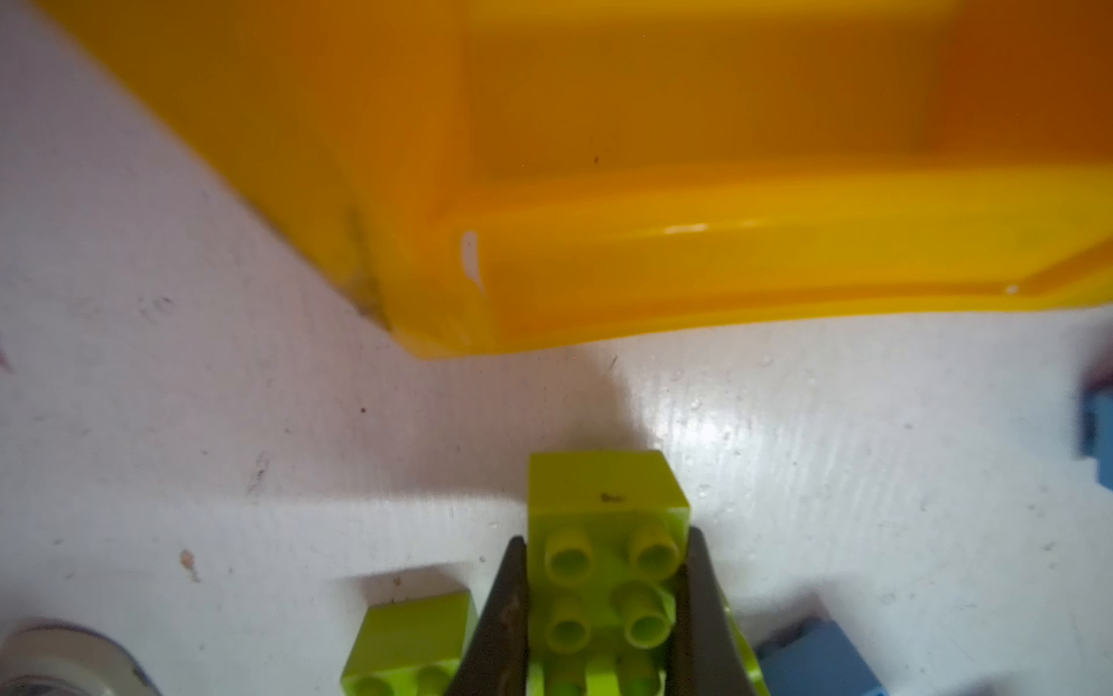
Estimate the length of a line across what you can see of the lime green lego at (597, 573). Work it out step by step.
Real size ≈ 2.7 cm
Edges: (528, 573), (674, 573)
Apparent size = 674 - 528 = 146 px
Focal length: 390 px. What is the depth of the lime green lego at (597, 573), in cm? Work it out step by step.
Distance = focal length · real size / apparent size = 390 · 2.7 / 146 = 7.2 cm
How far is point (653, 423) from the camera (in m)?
0.11
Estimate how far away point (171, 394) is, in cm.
9.3
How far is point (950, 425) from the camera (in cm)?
11.1
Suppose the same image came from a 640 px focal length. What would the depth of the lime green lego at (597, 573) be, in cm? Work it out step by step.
Distance = focal length · real size / apparent size = 640 · 2.7 / 146 = 11.8 cm
